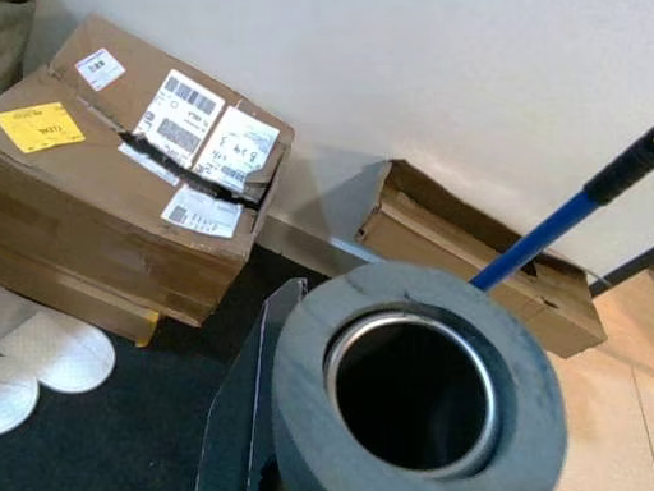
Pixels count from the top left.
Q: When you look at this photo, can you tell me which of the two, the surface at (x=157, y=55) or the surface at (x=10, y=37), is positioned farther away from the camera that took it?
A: surface at (x=157, y=55)
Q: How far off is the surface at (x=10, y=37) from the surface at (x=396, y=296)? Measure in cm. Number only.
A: 81.5
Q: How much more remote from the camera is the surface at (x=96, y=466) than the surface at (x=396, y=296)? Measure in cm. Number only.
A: 66.4
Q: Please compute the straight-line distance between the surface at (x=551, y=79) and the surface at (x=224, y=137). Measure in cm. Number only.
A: 49.9
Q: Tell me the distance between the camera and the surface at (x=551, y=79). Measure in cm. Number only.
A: 74.5
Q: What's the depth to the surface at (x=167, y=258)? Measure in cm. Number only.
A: 69.0
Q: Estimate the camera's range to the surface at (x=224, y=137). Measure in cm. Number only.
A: 81.6
